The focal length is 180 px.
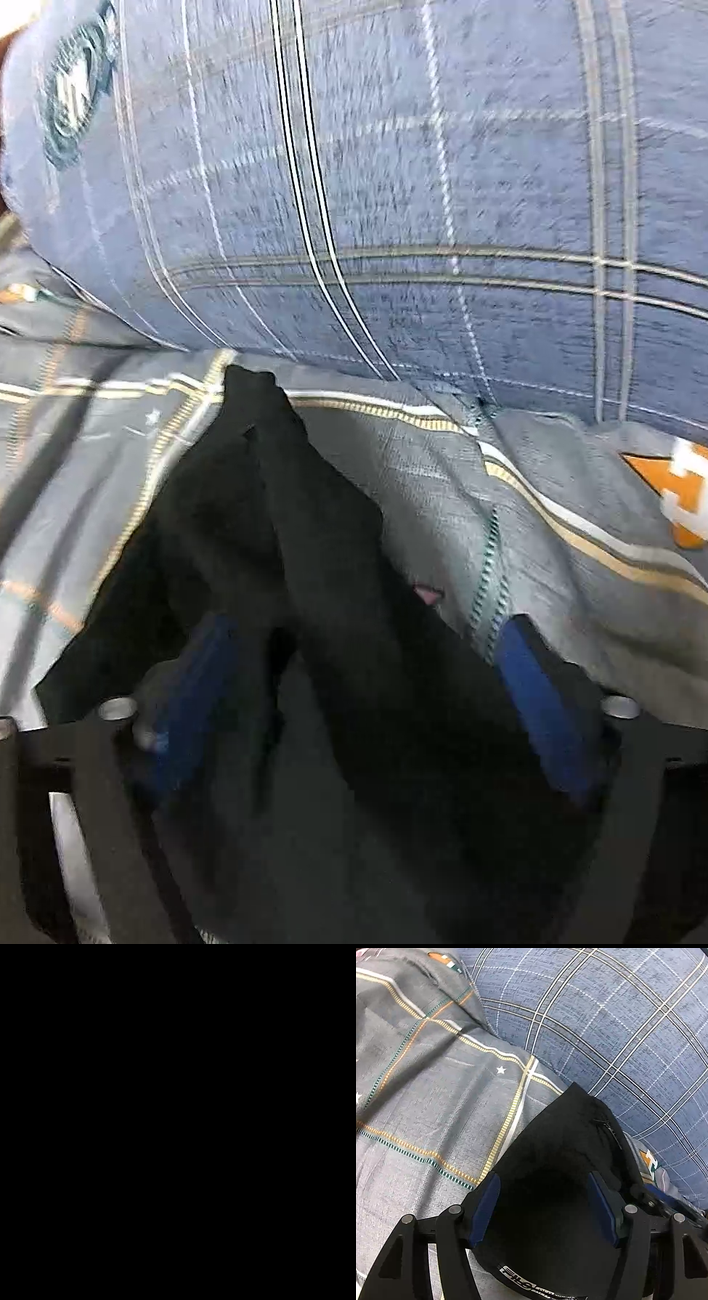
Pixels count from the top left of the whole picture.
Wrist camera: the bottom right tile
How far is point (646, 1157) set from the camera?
0.339m

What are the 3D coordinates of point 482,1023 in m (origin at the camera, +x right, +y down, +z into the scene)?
(-0.098, -0.195, 0.291)

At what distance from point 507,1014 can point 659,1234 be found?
344mm

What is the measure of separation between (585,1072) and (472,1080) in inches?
7.61

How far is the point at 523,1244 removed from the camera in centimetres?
14.6

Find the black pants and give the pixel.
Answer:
(560, 1148)

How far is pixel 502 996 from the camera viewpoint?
0.809 ft

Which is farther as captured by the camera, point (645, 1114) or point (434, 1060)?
point (645, 1114)

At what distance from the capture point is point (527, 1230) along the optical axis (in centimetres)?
15.3

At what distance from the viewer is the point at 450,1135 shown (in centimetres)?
18.8

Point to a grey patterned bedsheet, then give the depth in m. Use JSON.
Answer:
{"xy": [408, 1102], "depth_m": 0.187}

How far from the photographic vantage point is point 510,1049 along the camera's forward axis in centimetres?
29.9

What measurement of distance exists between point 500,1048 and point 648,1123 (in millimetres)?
328

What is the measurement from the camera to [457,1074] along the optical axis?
22.8 centimetres

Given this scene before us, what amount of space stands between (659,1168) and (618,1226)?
41.4cm

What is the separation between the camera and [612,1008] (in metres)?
0.211

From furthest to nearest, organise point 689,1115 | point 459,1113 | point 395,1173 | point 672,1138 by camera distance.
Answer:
point 672,1138 → point 689,1115 → point 459,1113 → point 395,1173

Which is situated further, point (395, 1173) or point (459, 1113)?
point (459, 1113)

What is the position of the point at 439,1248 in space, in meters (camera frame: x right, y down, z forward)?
(-0.037, 0.048, 0.048)
